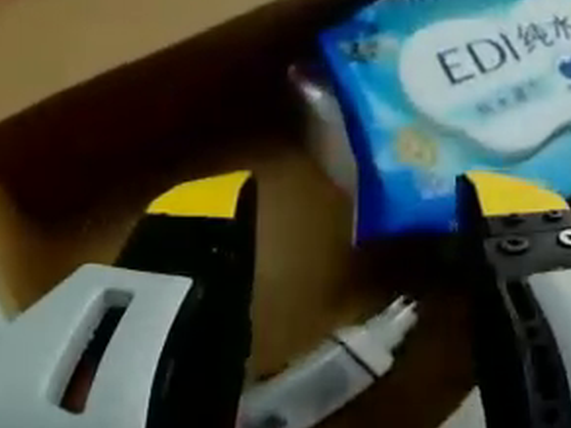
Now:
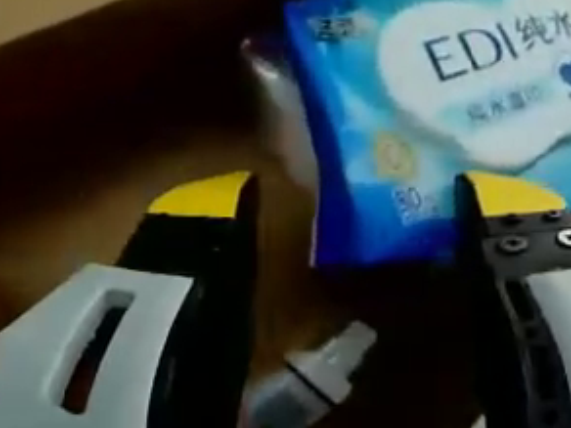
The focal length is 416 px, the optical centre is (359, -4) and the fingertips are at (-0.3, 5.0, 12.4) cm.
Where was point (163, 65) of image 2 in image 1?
[220, 90]
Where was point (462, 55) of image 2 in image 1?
[470, 62]
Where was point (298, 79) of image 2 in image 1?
[336, 94]
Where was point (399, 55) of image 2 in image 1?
[417, 67]
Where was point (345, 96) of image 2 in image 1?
[372, 103]
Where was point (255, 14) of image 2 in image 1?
[297, 44]
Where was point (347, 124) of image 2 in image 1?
[375, 124]
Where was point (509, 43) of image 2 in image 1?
[512, 48]
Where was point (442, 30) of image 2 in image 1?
[453, 42]
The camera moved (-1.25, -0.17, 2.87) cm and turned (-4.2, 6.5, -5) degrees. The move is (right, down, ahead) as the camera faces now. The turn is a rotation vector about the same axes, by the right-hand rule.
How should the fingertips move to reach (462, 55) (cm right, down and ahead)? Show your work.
Match in image 1: (470, 62)
Lens distortion: small
Corrected for the turn = (470, 62) rotated by (4.2, -6.5, 5) degrees = (415, 37)
Shift in x = 415 - 462 = -47 px
Pixels from centre = 415 - 359 = 56 px
Depth = (focal length * move right - pixels from centre * move ahead) / shift = (416 * (-1.25) - 56 * 2.87) / (-47) = (-520 - 160.72) / (-47) = -680.72 / (-47) = 14.5 cm
Right of the camera = (x - centre x) * depth / focal length = (462 - 359) * 14.5 / 416 = 3.6 cm
Down from the camera = (y - centre y) * depth / focal length = (55 - (-4)) * 14.5 / 416 = 2.1 cm
Offset = (right, down, depth) - fingertips = (3.6, 2.1, 14.5) - (-0.3, 5.0, 12.4) = (3.9, -2.9, 2.1) cm
Is that point where the fingertips would close? no
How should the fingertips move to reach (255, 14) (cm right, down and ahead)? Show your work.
Match in image 1: (297, 44)
Lens distortion: too large to triangulate
Estimated depth ~ 16.7 cm
Right of the camera = (x - centre x) * depth / focal length = (255 - 359) * 16.7 / 416 = -4.2 cm
Down from the camera = (y - centre y) * depth / focal length = (14 - (-4)) * 16.7 / 416 = 0.7 cm
Offset = (right, down, depth) - fingertips = (-4.2, 0.7, 16.7) - (-0.3, 5.0, 12.4) = (-3.9, -4.3, 4.3) cm
Is that point where the fingertips would close? no
